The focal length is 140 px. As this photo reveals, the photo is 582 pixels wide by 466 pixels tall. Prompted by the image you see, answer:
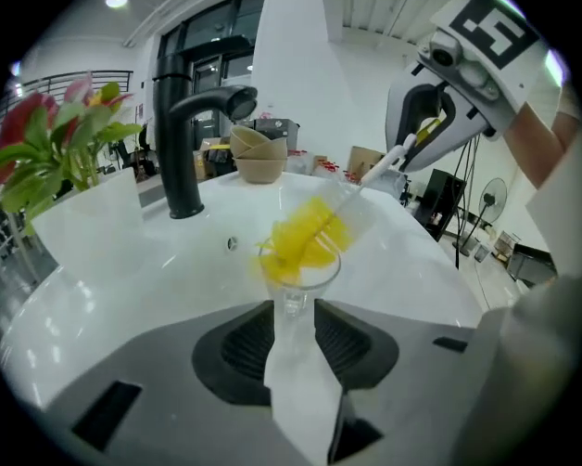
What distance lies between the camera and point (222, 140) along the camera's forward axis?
6.405ft

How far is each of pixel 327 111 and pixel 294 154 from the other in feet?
3.355

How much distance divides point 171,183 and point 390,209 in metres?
0.348

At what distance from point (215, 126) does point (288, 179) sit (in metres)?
3.122

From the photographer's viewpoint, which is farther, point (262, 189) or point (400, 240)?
point (262, 189)

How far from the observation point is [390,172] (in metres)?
1.452

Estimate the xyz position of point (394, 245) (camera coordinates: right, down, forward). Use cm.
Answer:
(12.6, 1.5, 14.8)

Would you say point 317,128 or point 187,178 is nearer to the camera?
point 187,178

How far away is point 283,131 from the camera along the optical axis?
129.2cm

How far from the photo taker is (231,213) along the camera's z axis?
0.562 feet

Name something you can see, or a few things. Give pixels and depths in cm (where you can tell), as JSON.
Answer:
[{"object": "white sink", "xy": [132, 275]}, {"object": "black faucet", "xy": [183, 136], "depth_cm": 10.3}, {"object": "brush", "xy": [308, 239]}, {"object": "clear cup", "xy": [297, 275]}]

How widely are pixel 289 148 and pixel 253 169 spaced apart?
1517mm

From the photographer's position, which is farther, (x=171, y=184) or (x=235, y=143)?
(x=235, y=143)

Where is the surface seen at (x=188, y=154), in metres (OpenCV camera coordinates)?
(-0.109, -0.084, 0.118)

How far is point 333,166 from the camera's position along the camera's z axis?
1.323 meters

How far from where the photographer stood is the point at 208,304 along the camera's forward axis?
0.251 feet

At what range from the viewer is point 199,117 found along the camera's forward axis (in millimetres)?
2156

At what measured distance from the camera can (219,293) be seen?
8.4cm
